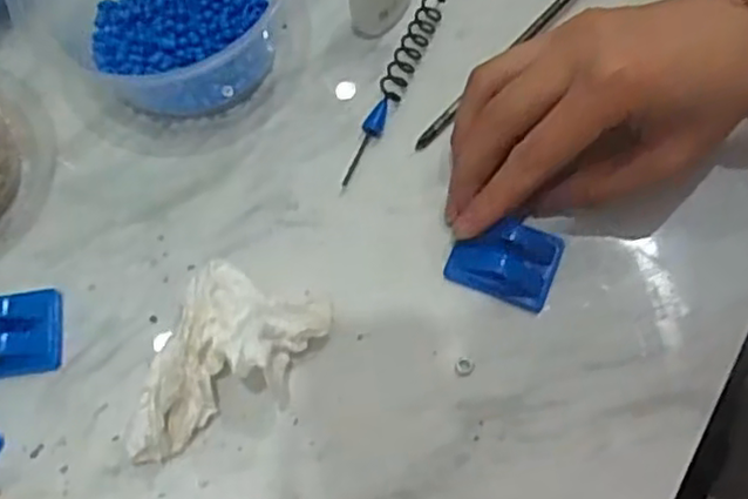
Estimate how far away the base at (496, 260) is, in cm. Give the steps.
Opposite edges: (453, 244), (553, 282)
True size ≈ 4.5 cm
Size in pixels = √((553 - 453)² + (282 - 244)²) = 107 px
Focal length ≈ 780 px
Distance from the camera = focal length · true size / size in pixels = 780 · 4.5 / 107 = 32.8 cm
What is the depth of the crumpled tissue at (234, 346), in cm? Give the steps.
Opposite edges: (232, 265), (136, 465)
True size ≈ 8.5 cm
Size in pixels = √((232 - 136)² + (465 - 265)²) = 222 px
Distance from the camera = focal length · true size / size in pixels = 780 · 8.5 / 222 = 29.9 cm
